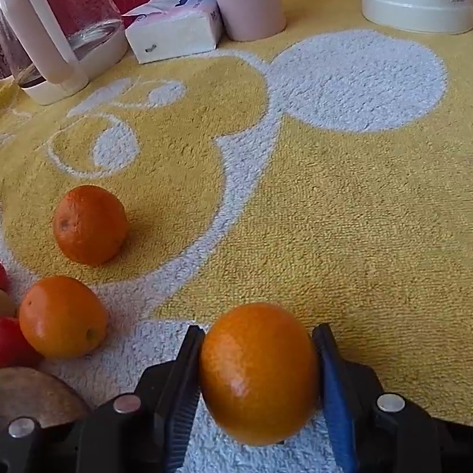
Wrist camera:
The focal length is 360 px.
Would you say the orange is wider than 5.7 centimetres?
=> no
